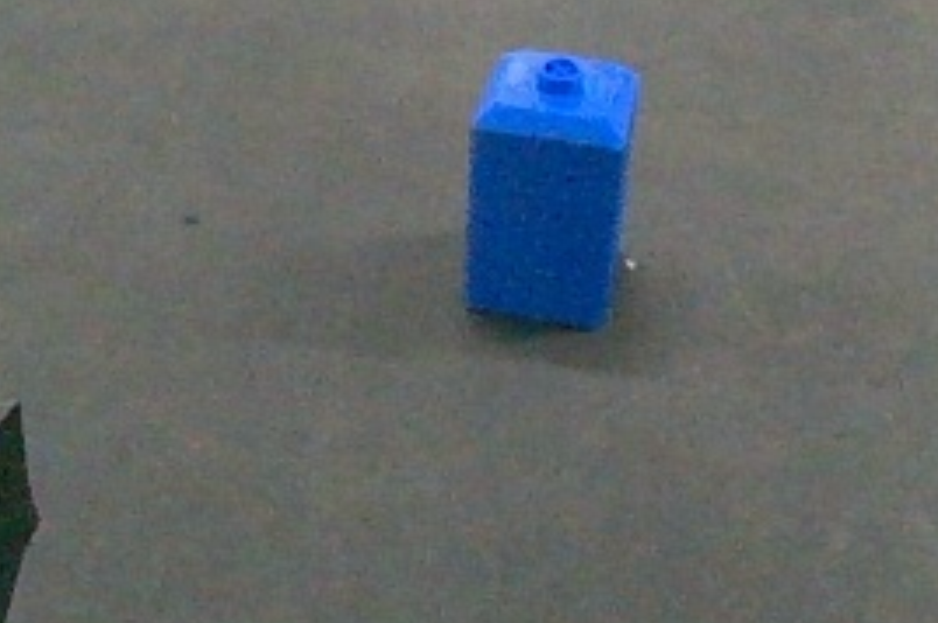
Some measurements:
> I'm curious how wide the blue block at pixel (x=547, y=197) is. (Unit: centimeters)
5
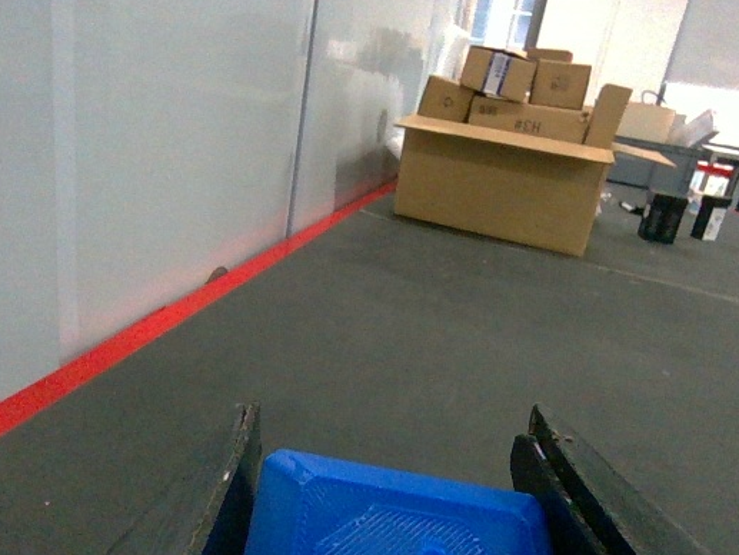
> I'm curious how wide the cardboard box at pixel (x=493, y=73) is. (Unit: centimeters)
10
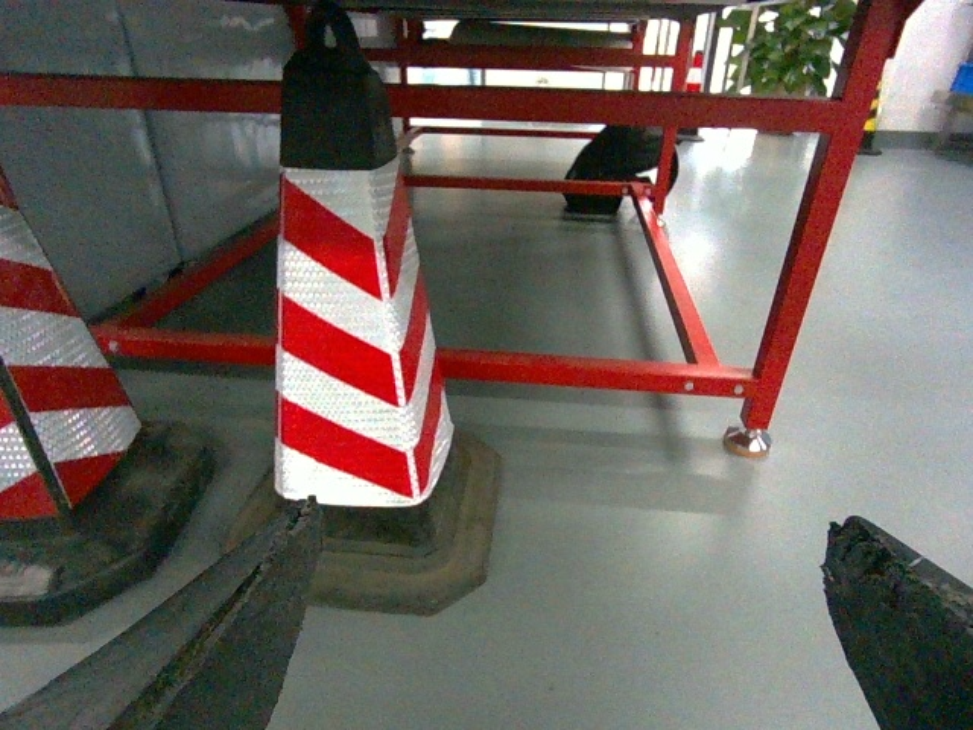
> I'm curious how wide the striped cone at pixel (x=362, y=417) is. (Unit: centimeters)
20
